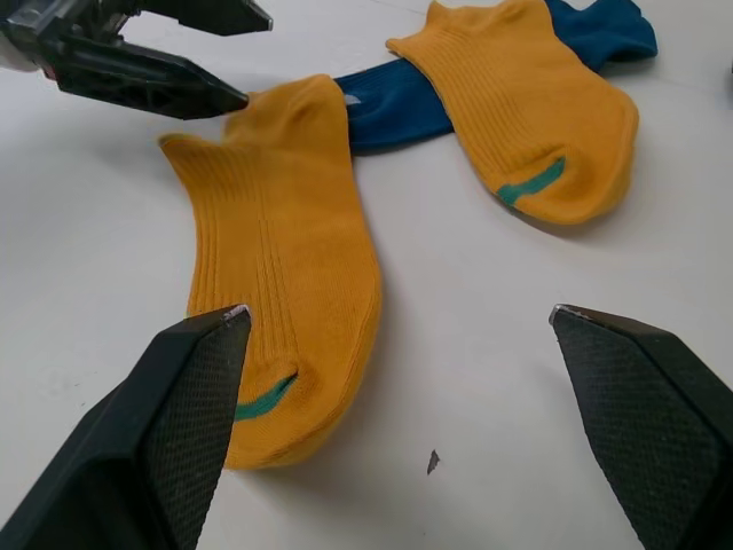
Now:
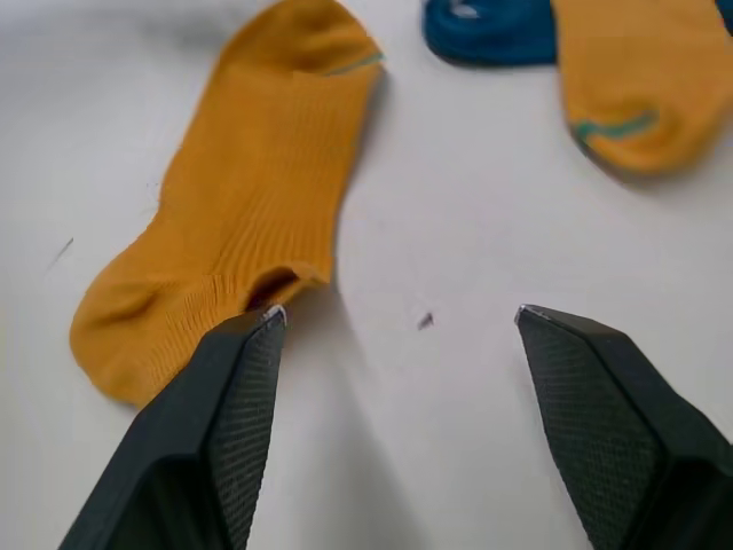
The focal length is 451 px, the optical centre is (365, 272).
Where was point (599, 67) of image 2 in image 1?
[494, 127]
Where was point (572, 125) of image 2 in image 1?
[493, 192]
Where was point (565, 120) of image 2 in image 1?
[485, 188]
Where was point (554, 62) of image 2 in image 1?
[452, 131]
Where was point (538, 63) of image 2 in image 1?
[436, 135]
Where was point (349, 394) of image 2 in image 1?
out of view
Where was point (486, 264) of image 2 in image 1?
[468, 366]
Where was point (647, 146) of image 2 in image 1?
[570, 195]
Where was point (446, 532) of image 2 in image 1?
out of view
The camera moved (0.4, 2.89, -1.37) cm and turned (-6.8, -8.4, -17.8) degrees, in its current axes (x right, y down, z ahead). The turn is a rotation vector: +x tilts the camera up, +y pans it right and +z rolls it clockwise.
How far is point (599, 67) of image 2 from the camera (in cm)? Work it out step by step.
Same point in image 1: (494, 127)
Lens distortion: small
With the camera's turn undone = (494, 127) rotated by (6.8, 8.4, 17.8) degrees = (628, 118)
Parallax in y = 118 - 67 = 51 px
Pixels from centre = 118 - 272 = -154 px
Depth = (focal length * move down - pixels from centre * move ahead) / parallax = (451 * 2.89 - (-154) * (-1.37)) / 51 = (1303.39 - 210.98) / 51 = 1092.41 / 51 = 21.4 cm
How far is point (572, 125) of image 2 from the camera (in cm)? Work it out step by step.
Same point in image 1: (493, 192)
Lens distortion: small
With the camera's turn undone = (493, 192) rotated by (6.8, 8.4, 17.8) degrees = (600, 188)
Parallax in y = 188 - 125 = 63 px
Pixels from centre = 188 - 272 = -84 px
Depth = (focal length * move down - pixels from centre * move ahead) / parallax = (451 * 2.89 - (-84) * (-1.37)) / 63 = (1303.39 - 115.08) / 63 = 1188.31 / 63 = 18.9 cm
